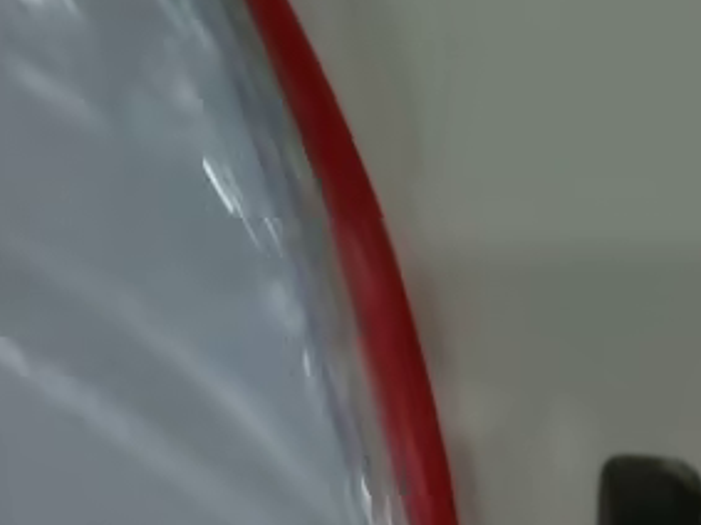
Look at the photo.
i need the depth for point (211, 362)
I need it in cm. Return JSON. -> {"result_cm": 31.4}
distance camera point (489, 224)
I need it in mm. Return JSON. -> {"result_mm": 319}
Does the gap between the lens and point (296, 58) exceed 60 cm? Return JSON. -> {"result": false}
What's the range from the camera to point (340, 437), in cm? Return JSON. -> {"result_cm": 31.4}
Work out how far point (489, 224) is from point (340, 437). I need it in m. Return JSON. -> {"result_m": 0.054}
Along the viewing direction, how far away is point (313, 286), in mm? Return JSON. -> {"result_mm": 315}
